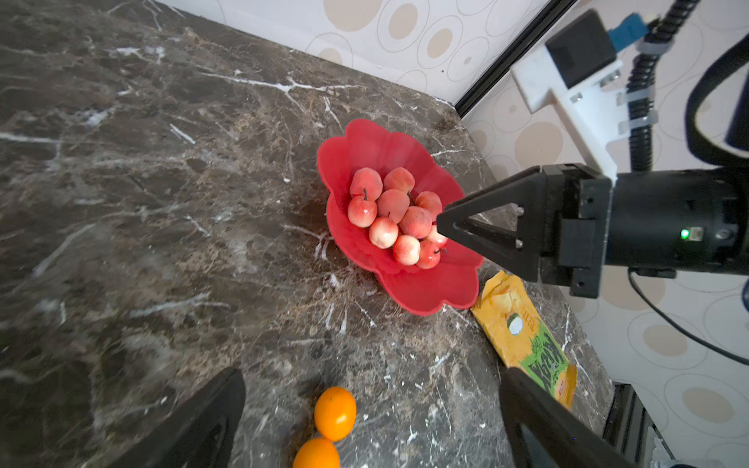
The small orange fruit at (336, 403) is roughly 3 centimetres across.
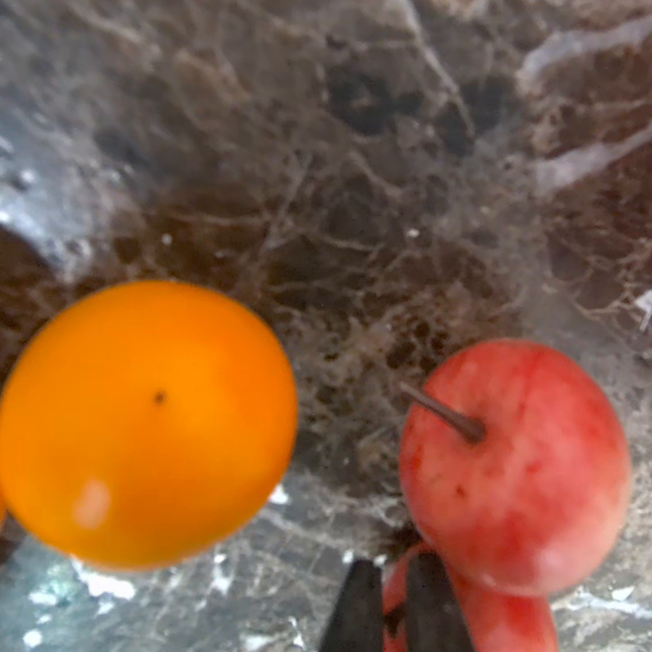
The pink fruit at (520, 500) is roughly 3 centimetres across.
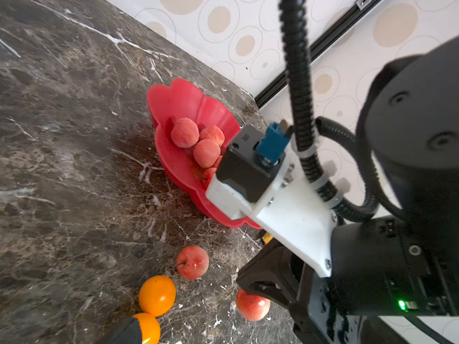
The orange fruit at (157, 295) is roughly 3 centimetres across.
